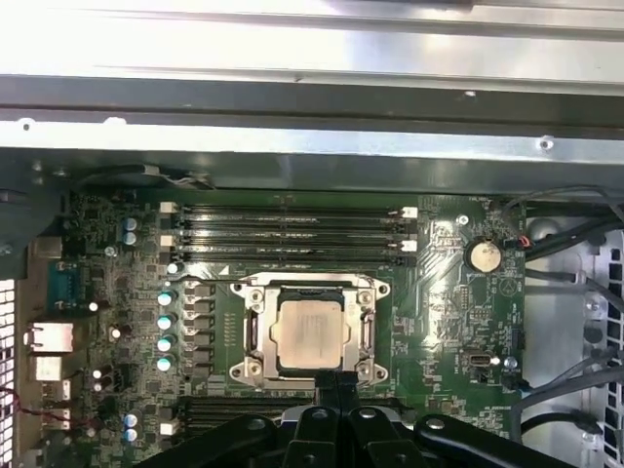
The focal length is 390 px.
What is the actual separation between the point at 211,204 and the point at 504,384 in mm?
226

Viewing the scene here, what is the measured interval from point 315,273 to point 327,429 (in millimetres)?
149

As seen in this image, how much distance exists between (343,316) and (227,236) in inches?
3.53

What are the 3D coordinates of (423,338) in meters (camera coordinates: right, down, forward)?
(0.075, 0.066, 0.254)

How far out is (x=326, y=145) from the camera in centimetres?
10.3

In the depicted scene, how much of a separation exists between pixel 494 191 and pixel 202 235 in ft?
0.605

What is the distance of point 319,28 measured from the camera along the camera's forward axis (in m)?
0.276

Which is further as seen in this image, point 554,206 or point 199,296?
point 554,206

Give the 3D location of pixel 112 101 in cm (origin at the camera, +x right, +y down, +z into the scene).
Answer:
(-5.1, -3.6, 10.0)

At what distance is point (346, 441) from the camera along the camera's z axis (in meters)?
0.114

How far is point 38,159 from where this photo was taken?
17.1cm

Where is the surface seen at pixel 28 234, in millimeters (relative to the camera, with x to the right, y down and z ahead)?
(-139, -2, 189)

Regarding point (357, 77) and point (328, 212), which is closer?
point (328, 212)

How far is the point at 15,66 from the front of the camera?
10.55 inches

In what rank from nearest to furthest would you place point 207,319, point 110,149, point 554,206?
point 110,149 < point 207,319 < point 554,206

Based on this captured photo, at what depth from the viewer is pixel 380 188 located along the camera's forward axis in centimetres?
23.6

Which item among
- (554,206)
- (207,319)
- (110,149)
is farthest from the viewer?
(554,206)

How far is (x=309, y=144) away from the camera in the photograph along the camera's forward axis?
10.3 cm

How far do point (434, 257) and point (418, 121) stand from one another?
0.541ft

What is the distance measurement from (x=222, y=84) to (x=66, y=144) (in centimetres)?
4.4

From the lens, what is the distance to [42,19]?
0.267m

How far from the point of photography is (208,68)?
27.3 centimetres

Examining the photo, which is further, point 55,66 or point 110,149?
point 55,66
